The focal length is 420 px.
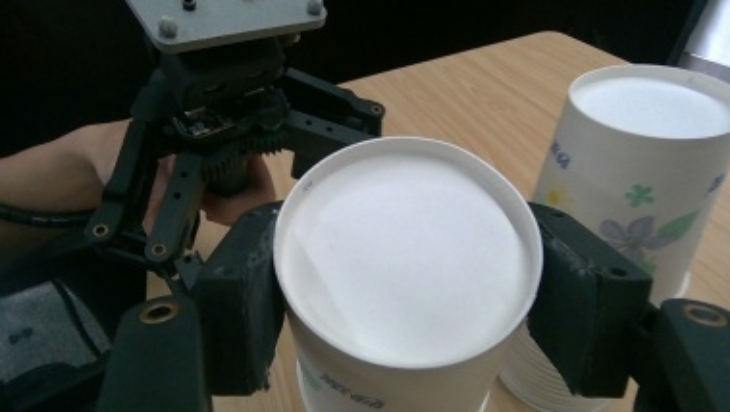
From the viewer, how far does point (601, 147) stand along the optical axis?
0.456ft

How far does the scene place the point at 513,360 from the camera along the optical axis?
0.751ft

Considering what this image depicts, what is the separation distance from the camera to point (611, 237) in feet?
0.491

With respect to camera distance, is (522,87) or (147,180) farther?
(522,87)

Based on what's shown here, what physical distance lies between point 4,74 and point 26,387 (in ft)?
2.932

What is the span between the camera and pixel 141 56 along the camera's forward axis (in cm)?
99.9

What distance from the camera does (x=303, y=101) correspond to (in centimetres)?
20.9

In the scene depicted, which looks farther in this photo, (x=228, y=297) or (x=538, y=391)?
(x=538, y=391)

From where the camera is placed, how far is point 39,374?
34.3cm

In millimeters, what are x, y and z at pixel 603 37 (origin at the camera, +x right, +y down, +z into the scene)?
(828, -585, 1446)

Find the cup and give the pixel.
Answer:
(407, 266)

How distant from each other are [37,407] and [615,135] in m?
0.411

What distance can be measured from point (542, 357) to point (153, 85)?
0.220 metres

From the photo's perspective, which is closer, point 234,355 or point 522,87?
point 234,355

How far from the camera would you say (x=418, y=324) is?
0.074m

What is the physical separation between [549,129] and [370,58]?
3.129 feet

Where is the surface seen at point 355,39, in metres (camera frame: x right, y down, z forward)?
(-0.029, -0.496, 1.244)

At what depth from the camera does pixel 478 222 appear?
86 millimetres
